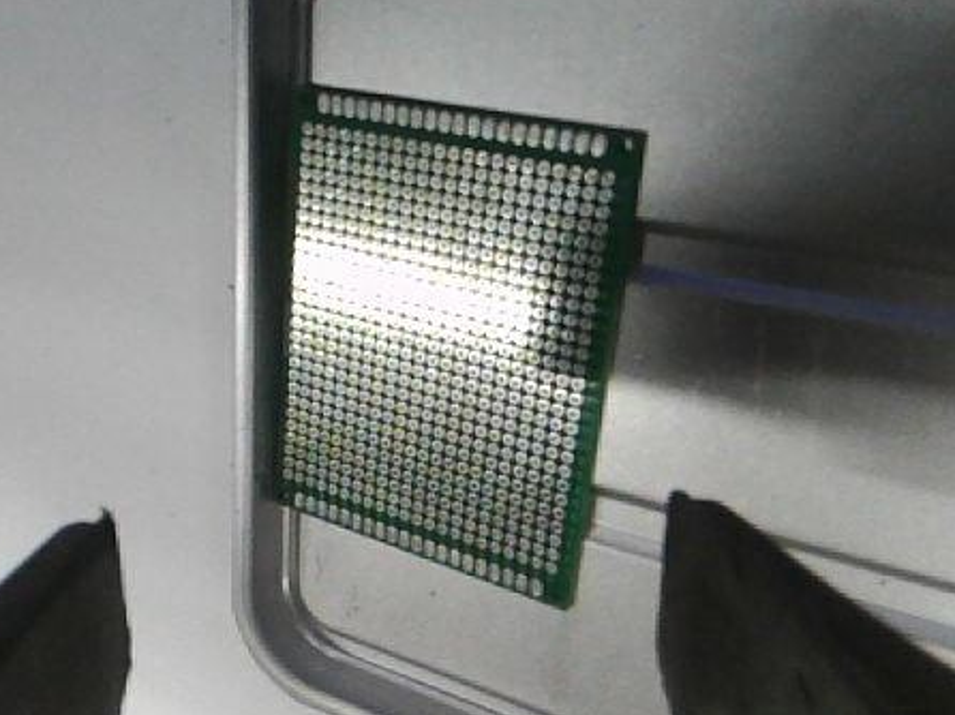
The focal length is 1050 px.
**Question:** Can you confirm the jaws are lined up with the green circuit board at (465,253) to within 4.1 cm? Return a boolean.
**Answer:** True

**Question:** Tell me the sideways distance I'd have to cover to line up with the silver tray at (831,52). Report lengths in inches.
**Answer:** Something like 2 in to the right.

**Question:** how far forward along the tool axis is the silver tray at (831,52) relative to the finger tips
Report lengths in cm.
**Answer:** The silver tray at (831,52): 4 cm.

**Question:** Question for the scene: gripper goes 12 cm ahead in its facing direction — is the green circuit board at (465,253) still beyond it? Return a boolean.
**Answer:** False

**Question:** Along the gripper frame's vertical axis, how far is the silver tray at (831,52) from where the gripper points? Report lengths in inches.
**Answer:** You'd move 2 in up.

